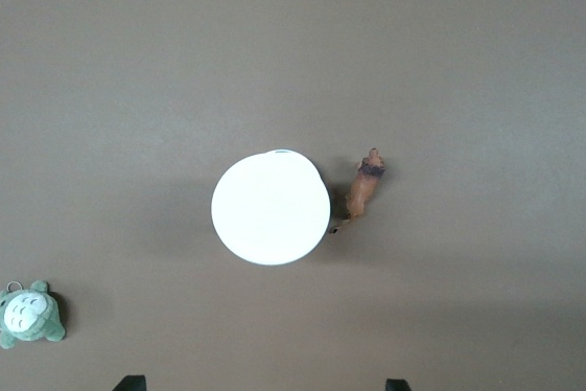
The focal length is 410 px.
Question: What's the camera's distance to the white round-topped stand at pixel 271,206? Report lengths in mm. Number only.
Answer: 394

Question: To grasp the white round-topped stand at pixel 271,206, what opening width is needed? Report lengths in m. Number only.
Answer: 0.115

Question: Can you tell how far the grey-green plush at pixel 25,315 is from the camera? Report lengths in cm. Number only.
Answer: 59.6

